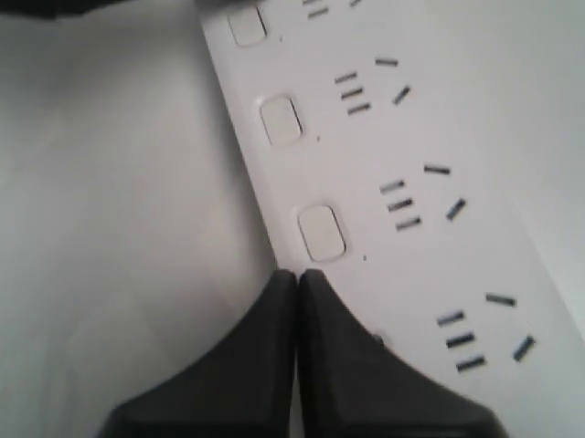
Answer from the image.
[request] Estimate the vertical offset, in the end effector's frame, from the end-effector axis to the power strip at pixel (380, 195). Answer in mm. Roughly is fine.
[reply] The up/down offset of the power strip at pixel (380, 195) from the tool axis, in gripper coordinates, is 26 mm up.
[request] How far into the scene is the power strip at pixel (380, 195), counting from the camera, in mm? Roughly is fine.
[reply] Depth: 139 mm.
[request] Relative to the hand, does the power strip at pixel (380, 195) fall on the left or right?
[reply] Right, as far as I can tell.
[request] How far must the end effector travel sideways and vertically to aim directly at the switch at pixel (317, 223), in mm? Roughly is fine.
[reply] The offset is 7 mm to the right and 18 mm up.
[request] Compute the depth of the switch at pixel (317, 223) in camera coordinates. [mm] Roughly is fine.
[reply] Roughly 139 mm.
